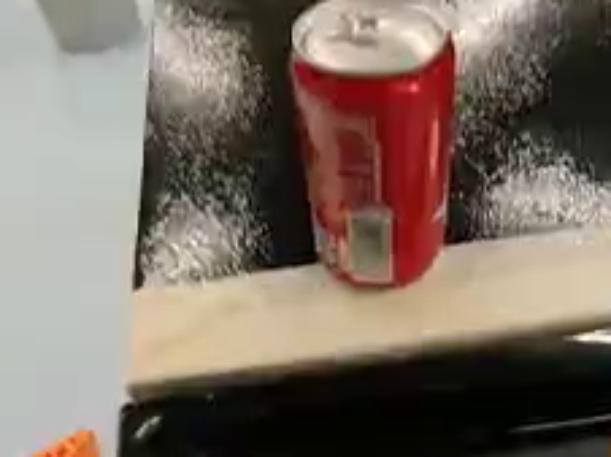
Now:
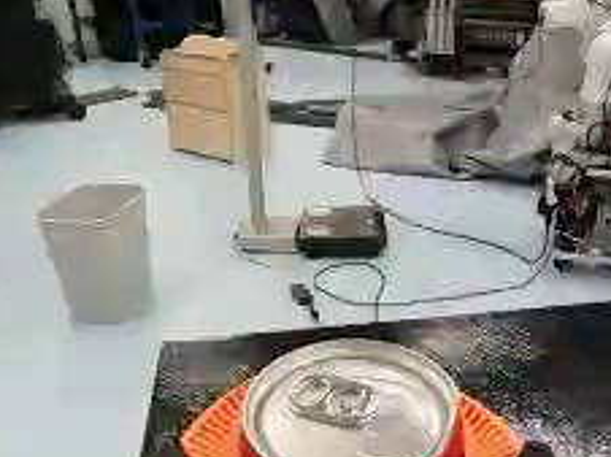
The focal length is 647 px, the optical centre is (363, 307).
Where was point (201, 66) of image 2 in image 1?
out of view
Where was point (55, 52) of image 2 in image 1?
out of view
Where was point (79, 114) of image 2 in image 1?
out of view
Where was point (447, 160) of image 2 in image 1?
out of view
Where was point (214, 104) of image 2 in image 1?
out of view
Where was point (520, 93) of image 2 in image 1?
out of view
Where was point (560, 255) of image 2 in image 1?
out of view
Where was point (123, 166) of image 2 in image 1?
out of view
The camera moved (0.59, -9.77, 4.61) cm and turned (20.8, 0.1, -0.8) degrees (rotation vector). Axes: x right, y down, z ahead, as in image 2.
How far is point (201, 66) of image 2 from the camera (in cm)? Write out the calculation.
Match in image 1: out of view, so can't triangulate
Depth ≈ 328.2 cm
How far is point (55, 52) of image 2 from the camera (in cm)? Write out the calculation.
Match in image 1: out of view, so can't triangulate
Depth ≈ 438.7 cm
